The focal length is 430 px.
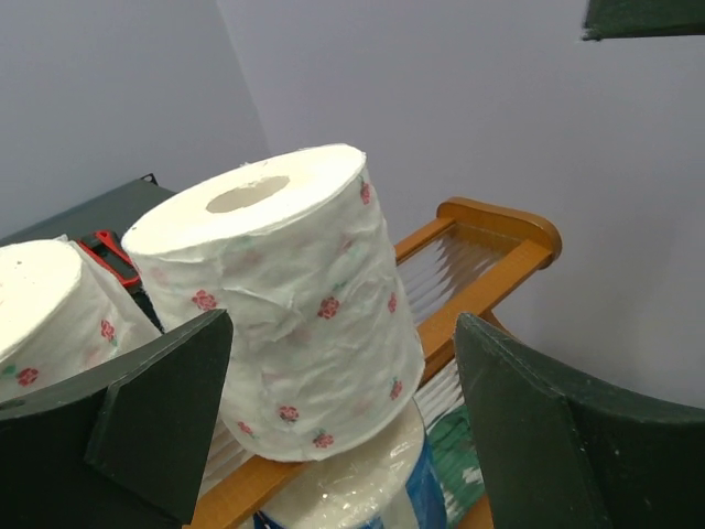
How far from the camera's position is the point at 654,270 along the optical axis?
0.43m

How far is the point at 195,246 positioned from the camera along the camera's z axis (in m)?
0.14

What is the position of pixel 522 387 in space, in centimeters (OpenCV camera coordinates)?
(3.4, 2.4, 8.8)

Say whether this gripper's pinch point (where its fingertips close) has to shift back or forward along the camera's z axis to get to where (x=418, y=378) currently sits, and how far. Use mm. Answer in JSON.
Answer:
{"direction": "forward", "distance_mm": 65}

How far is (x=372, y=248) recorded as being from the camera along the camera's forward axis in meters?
0.17

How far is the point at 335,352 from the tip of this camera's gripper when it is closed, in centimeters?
2.8

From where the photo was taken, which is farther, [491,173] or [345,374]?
[491,173]

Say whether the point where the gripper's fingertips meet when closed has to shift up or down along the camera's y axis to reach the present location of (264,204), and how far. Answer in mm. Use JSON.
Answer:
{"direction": "up", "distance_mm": 44}

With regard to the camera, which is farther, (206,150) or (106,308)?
(206,150)

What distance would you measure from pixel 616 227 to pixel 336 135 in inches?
15.34

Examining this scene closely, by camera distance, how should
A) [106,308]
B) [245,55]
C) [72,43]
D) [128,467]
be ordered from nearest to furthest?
[128,467] < [106,308] < [72,43] < [245,55]

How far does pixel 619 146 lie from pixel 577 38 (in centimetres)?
10.3

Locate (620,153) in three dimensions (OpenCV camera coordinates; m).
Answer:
(0.246, -0.107, 0.395)

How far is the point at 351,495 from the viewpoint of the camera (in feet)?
0.72

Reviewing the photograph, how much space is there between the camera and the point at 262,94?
0.69 meters

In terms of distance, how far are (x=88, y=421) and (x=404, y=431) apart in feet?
0.64

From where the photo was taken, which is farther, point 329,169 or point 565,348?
point 565,348

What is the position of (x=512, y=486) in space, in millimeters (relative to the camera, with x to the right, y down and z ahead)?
(35, 48, 95)

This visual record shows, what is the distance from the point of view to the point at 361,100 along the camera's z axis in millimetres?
572

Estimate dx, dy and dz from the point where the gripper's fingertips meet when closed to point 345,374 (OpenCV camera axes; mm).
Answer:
(2, 25, 30)

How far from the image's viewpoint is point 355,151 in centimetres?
18.7

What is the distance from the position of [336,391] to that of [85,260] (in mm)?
119

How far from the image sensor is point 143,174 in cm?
61.2

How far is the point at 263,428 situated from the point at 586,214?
407 mm

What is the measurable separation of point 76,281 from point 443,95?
43.7 centimetres

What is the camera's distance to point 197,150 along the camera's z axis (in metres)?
0.66

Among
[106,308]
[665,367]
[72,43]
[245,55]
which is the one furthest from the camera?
[245,55]
